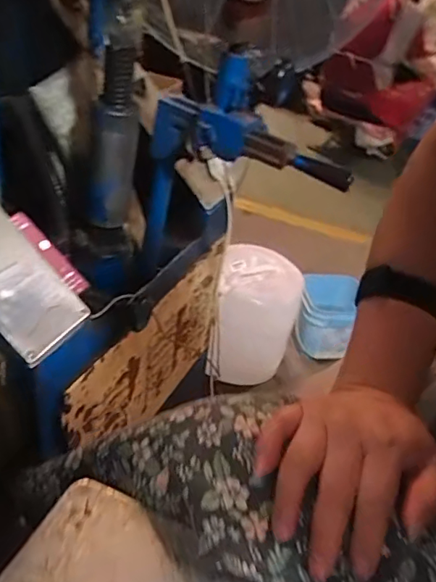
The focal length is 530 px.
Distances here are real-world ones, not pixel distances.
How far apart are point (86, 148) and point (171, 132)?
25.9 cm

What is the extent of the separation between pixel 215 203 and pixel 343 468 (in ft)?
2.79

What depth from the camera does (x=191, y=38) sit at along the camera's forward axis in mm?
1379

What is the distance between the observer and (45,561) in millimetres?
323

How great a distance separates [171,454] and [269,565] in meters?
0.09

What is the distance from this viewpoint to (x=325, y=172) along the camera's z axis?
71.6 centimetres

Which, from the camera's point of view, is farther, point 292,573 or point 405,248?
point 405,248

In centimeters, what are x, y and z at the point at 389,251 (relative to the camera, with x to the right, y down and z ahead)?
(13.9, -3.1, 44.1)

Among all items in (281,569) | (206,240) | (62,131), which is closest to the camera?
(281,569)

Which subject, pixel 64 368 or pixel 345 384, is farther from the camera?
pixel 64 368

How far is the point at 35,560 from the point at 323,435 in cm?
20.1

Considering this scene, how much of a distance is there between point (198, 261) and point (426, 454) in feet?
2.47

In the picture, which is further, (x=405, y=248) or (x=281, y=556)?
(x=405, y=248)

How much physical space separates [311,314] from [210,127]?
1.07m

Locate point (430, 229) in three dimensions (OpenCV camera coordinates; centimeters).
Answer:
(16.6, -4.7, 42.5)

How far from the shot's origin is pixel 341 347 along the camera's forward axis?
1.71 meters

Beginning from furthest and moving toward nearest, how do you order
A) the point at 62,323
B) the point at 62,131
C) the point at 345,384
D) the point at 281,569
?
the point at 62,131 > the point at 62,323 > the point at 345,384 > the point at 281,569

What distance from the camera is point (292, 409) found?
35.9 centimetres

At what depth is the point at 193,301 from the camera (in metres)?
1.10

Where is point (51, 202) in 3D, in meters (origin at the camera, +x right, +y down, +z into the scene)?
(-0.323, -0.169, 1.032)

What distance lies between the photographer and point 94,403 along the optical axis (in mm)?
804

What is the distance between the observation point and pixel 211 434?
13.78 inches

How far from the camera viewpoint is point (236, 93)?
2.281 ft
